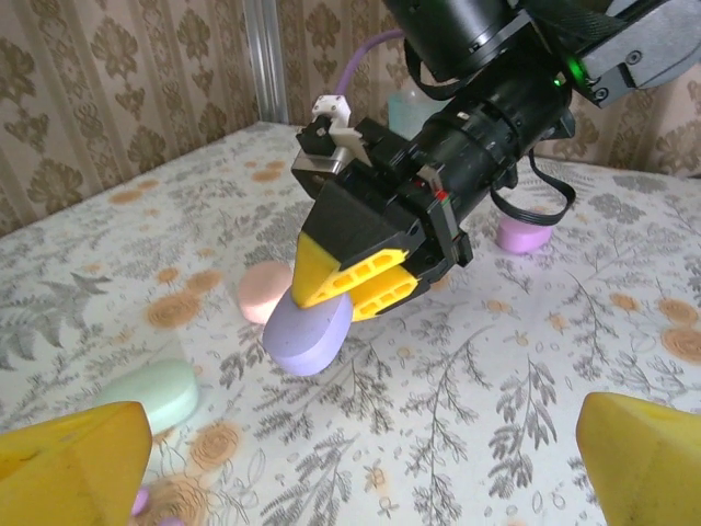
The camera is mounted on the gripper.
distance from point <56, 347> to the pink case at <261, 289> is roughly 16.2 cm
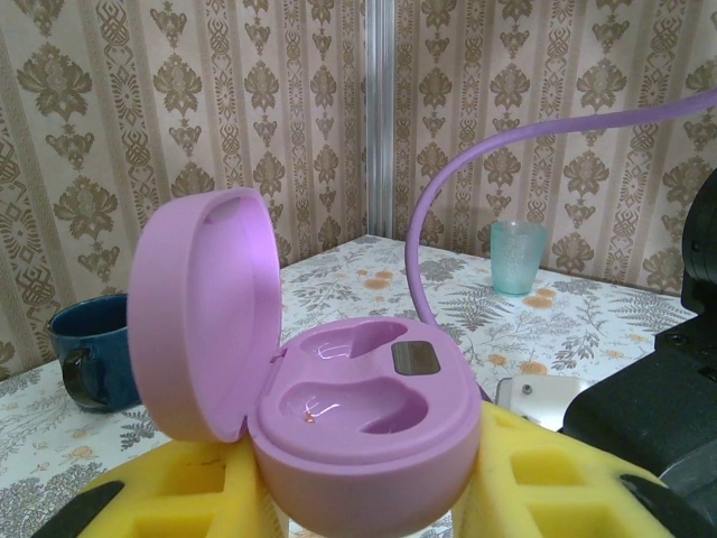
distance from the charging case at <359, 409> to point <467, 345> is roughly 45.9 cm
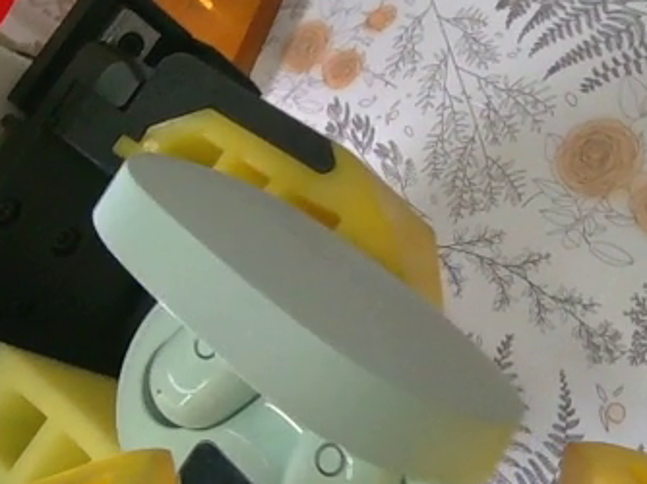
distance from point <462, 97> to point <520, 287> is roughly 11.5 cm
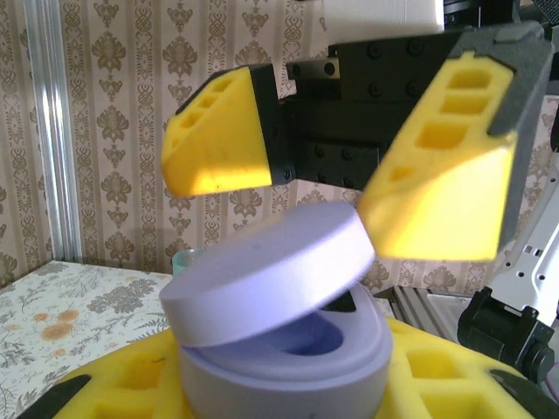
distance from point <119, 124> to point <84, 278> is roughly 31.5 cm
